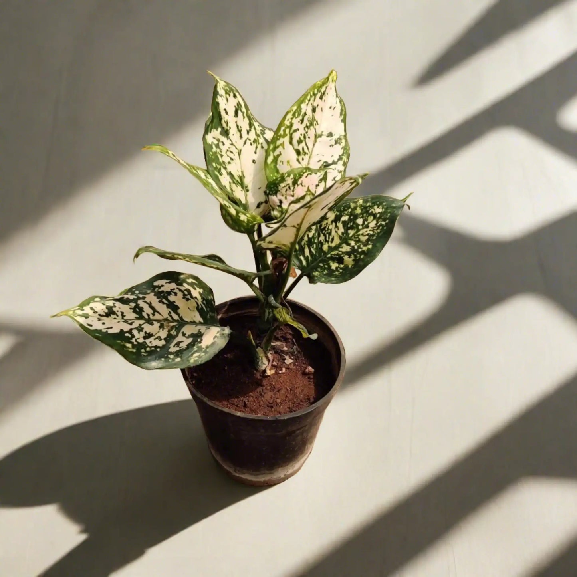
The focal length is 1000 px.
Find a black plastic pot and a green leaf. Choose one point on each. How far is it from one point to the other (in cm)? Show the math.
Black plastic pot: pixel (268, 435), depth ≈ 82.3 cm
Green leaf: pixel (156, 321), depth ≈ 74.8 cm
Offset in the image plane ≈ 12.6 cm
Depth offset = 82.3 - 74.8 = 7.5 cm
Total distance = √(offset in the image plane² + depth offset²) = √(12.6² + 7.5²) = 14.7 cm
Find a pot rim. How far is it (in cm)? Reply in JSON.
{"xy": [286, 415], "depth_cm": 79.9}
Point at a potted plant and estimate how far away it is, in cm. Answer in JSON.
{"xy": [262, 330], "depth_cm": 83.0}
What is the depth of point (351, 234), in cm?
77.0
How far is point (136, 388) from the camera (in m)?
0.997
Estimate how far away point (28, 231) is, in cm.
114.6
